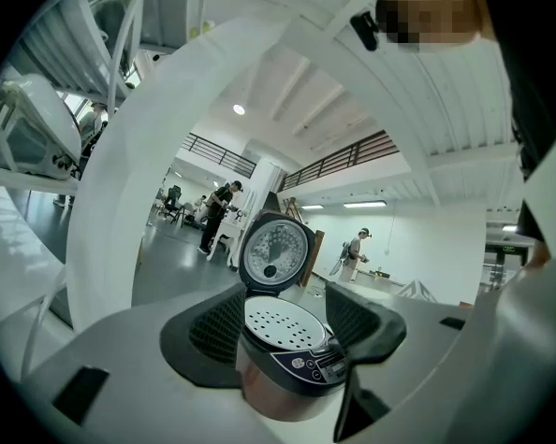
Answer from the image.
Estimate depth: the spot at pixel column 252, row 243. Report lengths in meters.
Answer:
Estimated at 0.413 meters.
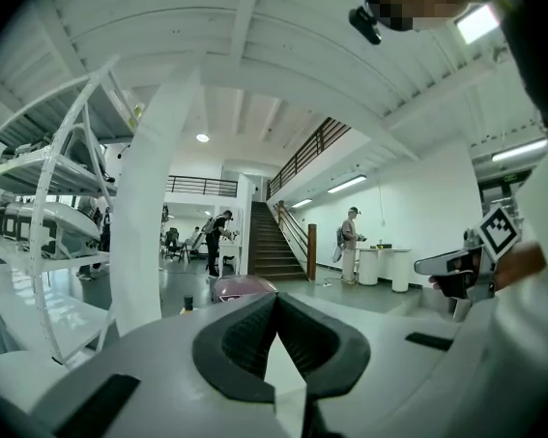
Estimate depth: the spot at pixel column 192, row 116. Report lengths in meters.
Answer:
Estimated at 5.462 meters.
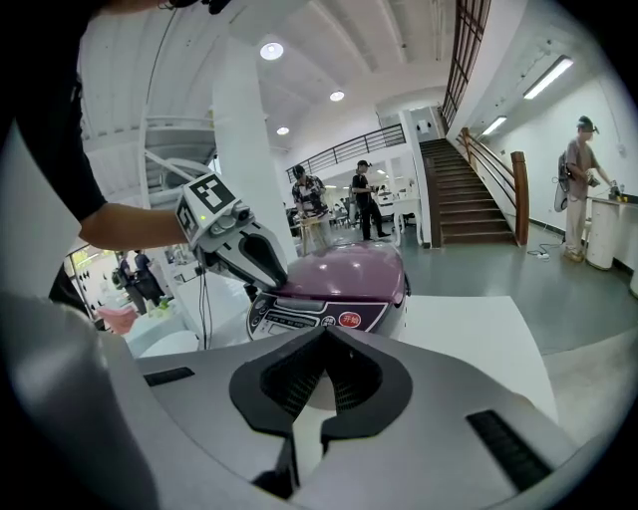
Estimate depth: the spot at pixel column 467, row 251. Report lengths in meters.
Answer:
Estimated at 1.585 meters.
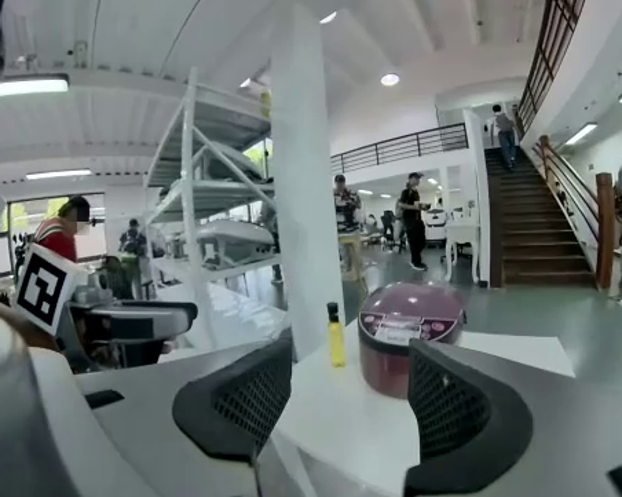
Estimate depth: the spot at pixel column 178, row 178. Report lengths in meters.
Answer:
Estimated at 1.834 meters.
